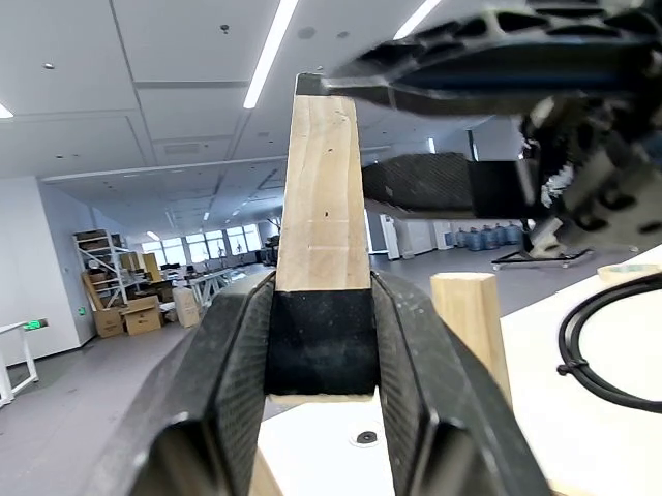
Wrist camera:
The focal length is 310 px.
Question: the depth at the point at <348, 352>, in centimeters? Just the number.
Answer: 8.0

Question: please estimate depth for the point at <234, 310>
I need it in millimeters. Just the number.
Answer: 70

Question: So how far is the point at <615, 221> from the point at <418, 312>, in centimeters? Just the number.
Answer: 7.6

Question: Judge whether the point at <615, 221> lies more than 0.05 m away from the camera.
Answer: Yep

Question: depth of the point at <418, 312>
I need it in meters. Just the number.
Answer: 0.069

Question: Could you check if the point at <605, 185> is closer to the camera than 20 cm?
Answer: Yep

